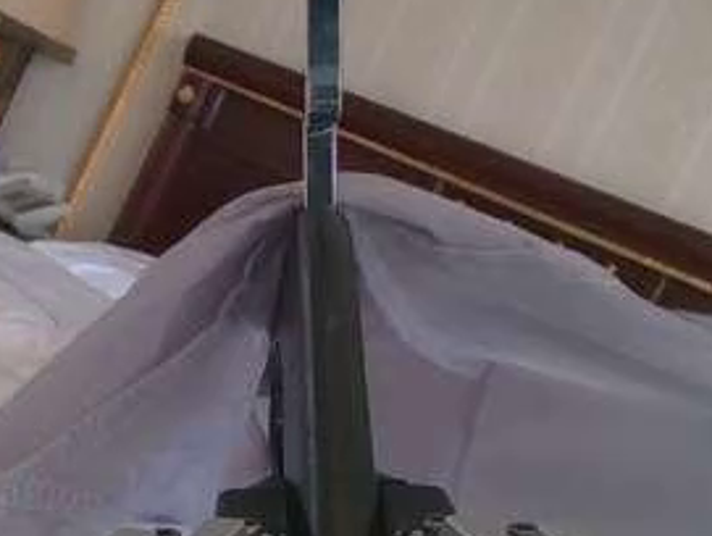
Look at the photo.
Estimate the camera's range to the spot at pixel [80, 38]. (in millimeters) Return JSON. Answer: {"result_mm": 2761}
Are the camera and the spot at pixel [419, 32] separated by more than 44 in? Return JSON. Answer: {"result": true}
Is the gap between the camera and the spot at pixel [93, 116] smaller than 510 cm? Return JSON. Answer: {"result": true}
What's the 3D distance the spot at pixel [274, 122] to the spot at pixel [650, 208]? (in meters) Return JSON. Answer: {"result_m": 0.847}
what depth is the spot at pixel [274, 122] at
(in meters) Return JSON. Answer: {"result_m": 2.360}
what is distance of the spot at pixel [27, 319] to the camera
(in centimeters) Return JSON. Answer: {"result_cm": 127.3}
